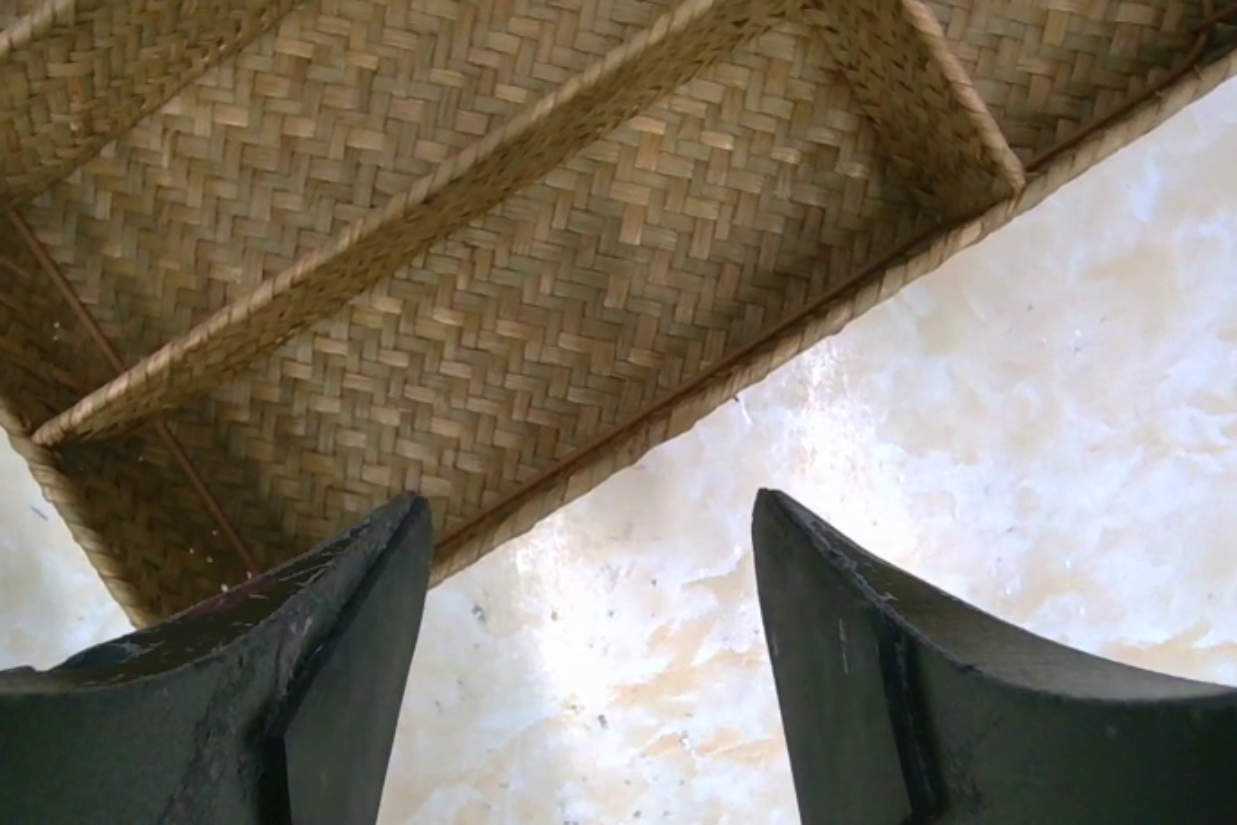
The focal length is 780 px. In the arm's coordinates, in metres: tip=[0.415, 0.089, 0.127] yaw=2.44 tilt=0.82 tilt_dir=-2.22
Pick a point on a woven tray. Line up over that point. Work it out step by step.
Woven tray: at (461, 293)
Going straight down, the gripper lands at: (608, 460)
Gap right in the picture: about -0.049 m
Gap up in the picture: about 0.049 m
Picture right, in the arm's axes = (cos(yaw), sin(yaw)) = (cos(2.44), sin(2.44)) = (-0.764, 0.645)
Picture up, in the arm's axes = (-sin(yaw), cos(yaw)) = (-0.645, -0.764)
Move = gap right * picture right + gap up * picture up = -0.049 * (-0.764, 0.645) + 0.049 * (-0.645, -0.764) = (0.006, -0.069) m
Target = tip + move = (0.415, 0.089) + (0.006, -0.069) = (0.421, 0.020) m
Distance to move = sqrt(0.006^2 + (-0.069)^2) = 0.069 m
Lined up already (within 0.02 m)? 0.069 >= 0.02, so no
